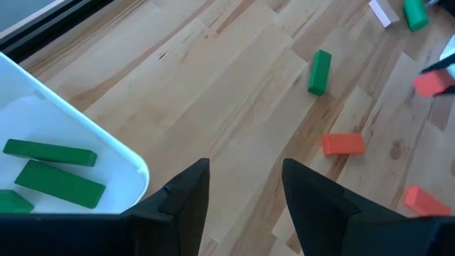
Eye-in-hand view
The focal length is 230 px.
Would you say the red block at column 431, row 82 is less than 0.5 m from the gripper's fingertips? (Y/N)
Y
Would you say the green bar block at column 29, row 149 is less than 0.4 m from the gripper's fingertips? (Y/N)
Y
